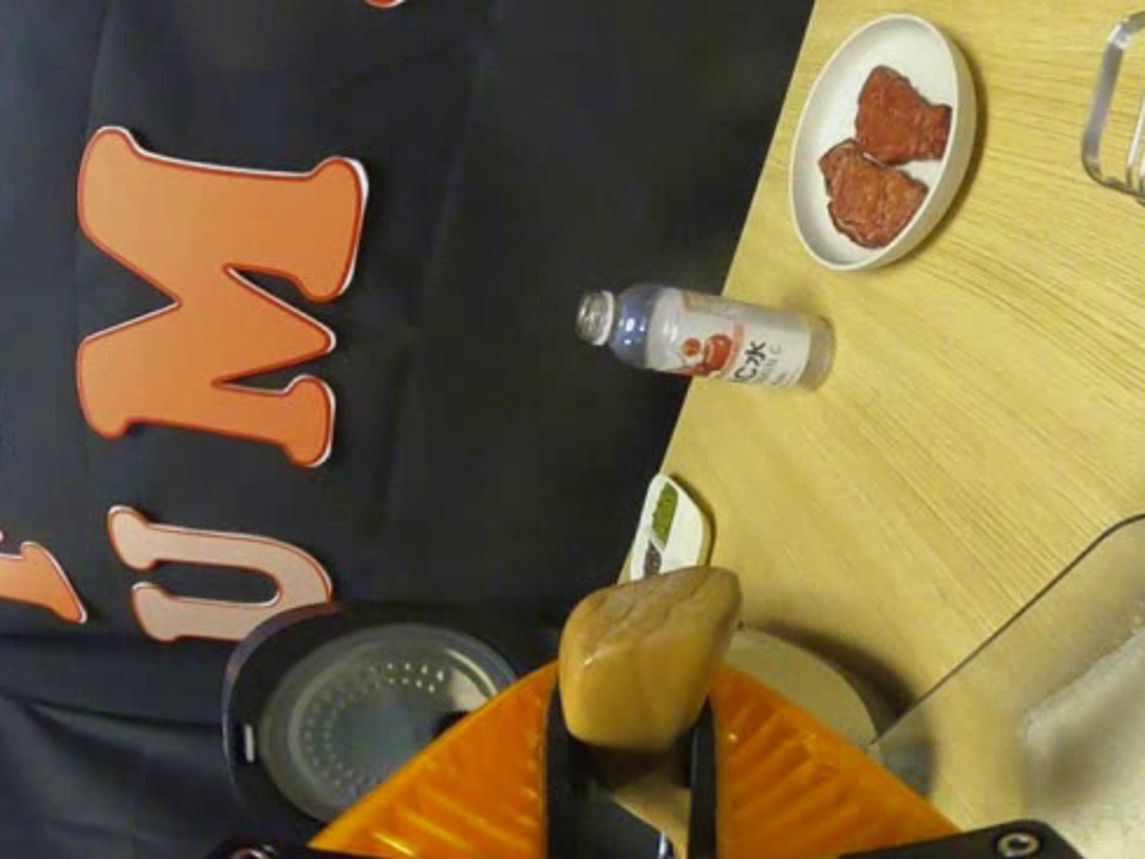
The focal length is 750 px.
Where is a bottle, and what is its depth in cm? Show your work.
Position in the image: (709, 339)
Opposite edges: (577, 315), (827, 357)
Size in pixels = √((827 - 577)² + (357 - 315)²) = 254 px
Actual size ≈ 18.7 cm
Distance from the camera = focal length × actual size / size in pixels = 750 × 18.7 / 254 = 55.2 cm
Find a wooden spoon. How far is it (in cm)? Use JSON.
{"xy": [644, 655], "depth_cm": 10.8}
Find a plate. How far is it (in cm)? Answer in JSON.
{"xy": [885, 139], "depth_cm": 50.6}
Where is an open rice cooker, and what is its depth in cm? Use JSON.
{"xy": [357, 702], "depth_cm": 41.1}
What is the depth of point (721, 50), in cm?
69.3
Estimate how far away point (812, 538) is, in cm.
54.1
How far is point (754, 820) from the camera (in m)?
0.08
